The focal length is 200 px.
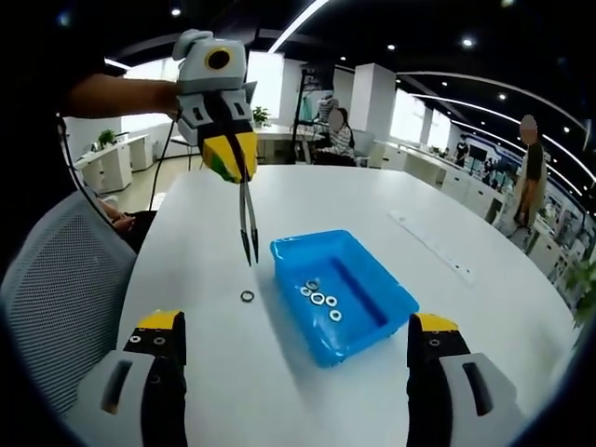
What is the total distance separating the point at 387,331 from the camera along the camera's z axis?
0.154 metres

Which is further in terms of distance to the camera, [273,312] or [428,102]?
[428,102]

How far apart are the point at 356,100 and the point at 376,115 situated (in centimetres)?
60.4

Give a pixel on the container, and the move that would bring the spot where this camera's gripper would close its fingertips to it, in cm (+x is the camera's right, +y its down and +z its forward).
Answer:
(372,307), offset (9.3, 4.3, 10.6)

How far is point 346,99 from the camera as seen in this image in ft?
12.514

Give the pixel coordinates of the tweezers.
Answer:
[246,239]

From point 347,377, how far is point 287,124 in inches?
178.63

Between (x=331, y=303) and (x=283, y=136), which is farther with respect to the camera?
(x=283, y=136)

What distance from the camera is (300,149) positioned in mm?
2268

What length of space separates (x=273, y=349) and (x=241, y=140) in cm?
21.0

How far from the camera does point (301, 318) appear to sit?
0.636 ft

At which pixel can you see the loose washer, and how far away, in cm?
(247, 296), 23.6 cm

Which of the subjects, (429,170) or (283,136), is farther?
(429,170)

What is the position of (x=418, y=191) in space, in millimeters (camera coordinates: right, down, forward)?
(528, -163, 744)

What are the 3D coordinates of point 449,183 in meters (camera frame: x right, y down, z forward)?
(1.912, -0.564, 1.925)

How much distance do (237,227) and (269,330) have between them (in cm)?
22.0

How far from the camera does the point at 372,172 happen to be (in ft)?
2.857

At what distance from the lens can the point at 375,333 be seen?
0.494ft

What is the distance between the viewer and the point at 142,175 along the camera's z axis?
8.820 feet

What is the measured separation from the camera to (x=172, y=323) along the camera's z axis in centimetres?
8.3
